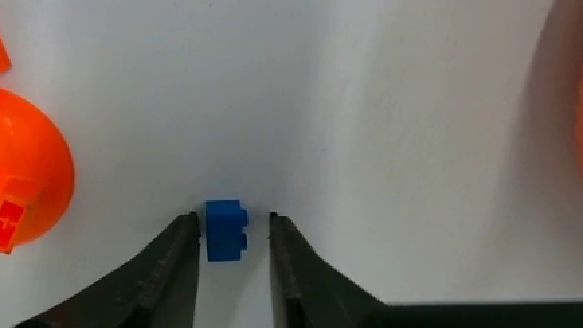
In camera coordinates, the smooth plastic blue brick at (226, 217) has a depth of 14.5 cm.
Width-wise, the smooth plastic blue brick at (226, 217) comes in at 1.1 cm.
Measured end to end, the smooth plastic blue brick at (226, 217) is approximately 1.7 cm.
